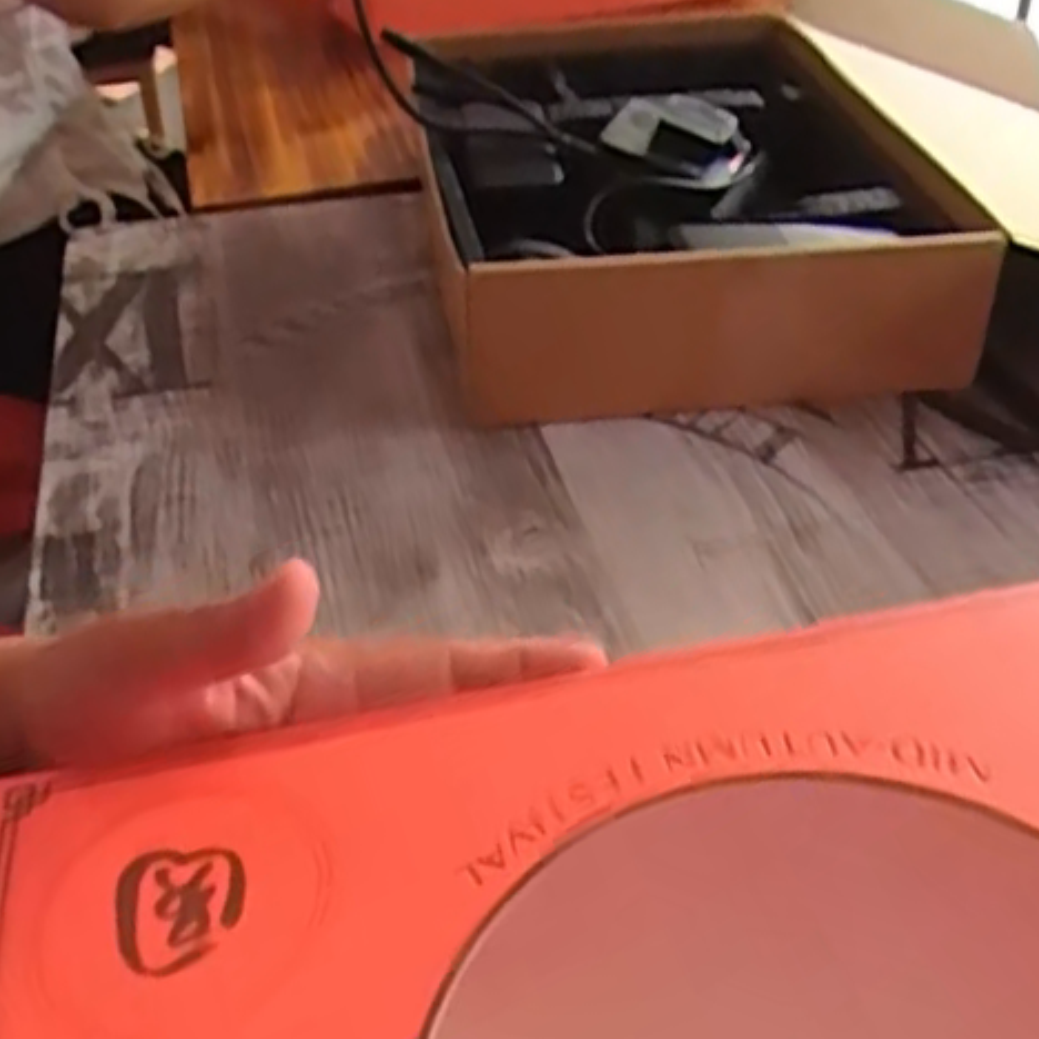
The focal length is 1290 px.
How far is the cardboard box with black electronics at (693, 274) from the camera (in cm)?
71.9
